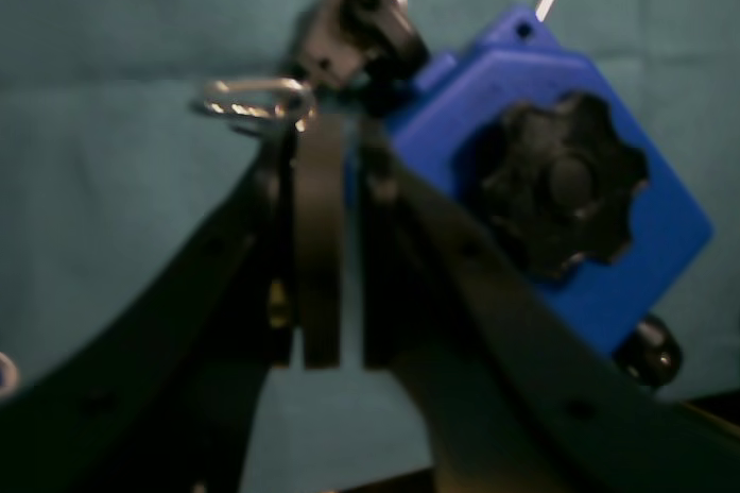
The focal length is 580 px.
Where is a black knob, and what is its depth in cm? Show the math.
Position in the image: (564, 172)
Opposite edges: (549, 110), (578, 261)
Apparent span = √((578 - 549)² + (261 - 110)²) = 154 px
True span ≈ 5.1 cm
Depth = focal length · true span / apparent span = 580 · 5.1 / 154 = 19.2 cm
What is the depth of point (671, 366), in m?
0.229
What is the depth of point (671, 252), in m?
0.222
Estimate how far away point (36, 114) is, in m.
0.193
